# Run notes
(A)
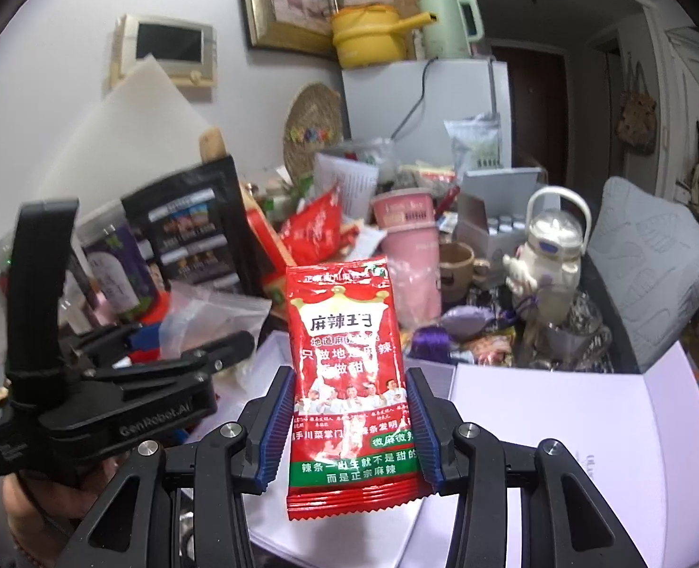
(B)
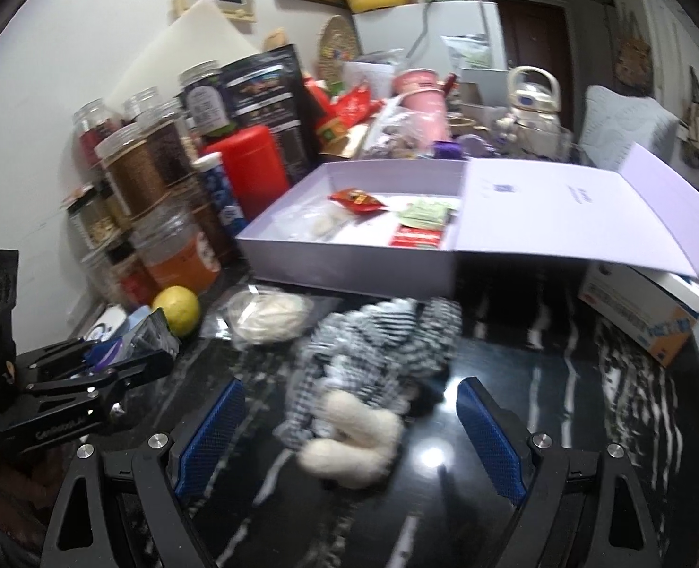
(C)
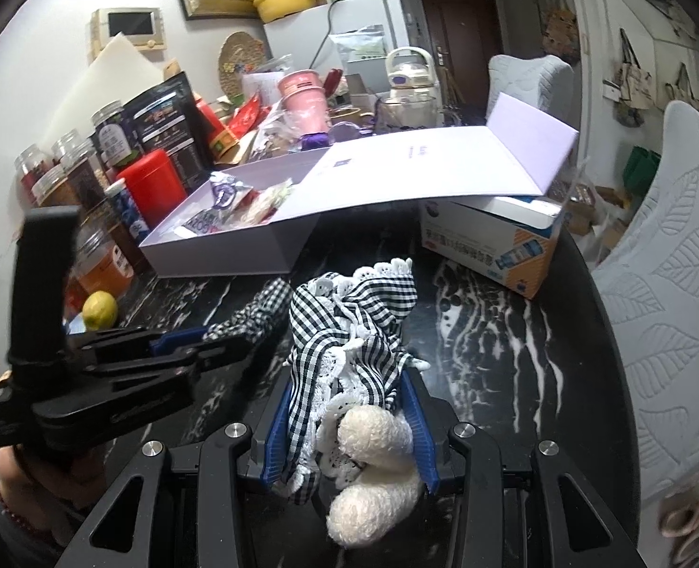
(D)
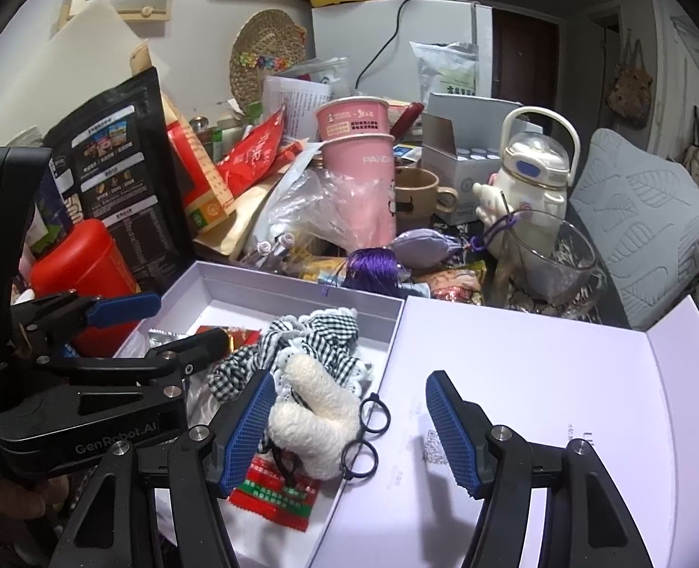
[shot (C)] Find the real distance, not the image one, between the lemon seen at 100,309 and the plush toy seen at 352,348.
approx. 13.9 inches
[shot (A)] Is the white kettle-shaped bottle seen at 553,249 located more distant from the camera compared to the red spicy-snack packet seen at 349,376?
yes
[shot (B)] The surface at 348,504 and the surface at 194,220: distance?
approx. 12.5 inches
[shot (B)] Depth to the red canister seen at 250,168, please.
approx. 13.3 inches
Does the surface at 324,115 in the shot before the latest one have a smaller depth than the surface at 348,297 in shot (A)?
no
